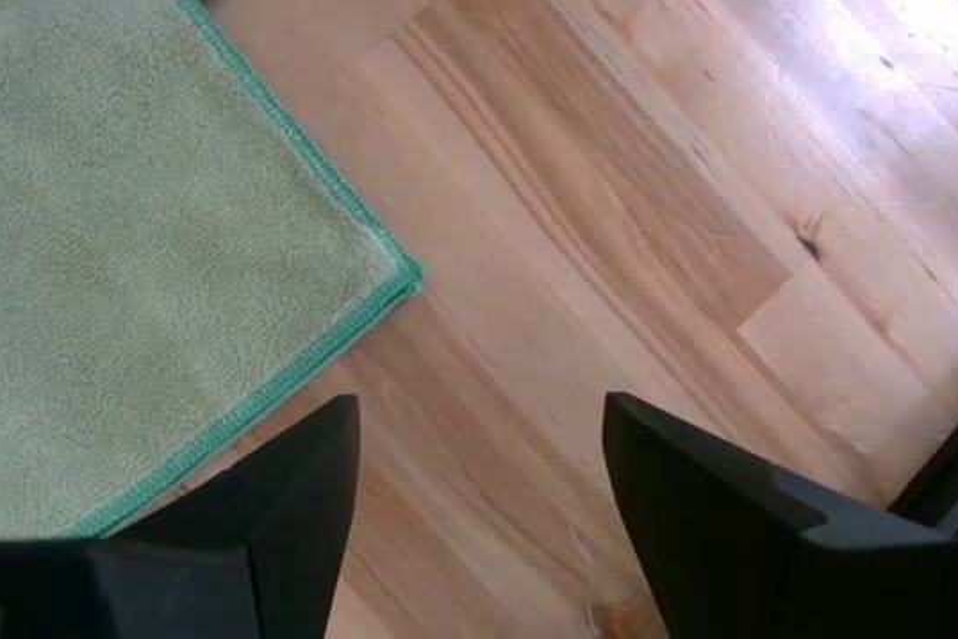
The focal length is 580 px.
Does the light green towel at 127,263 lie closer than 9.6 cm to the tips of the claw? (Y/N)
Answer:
N
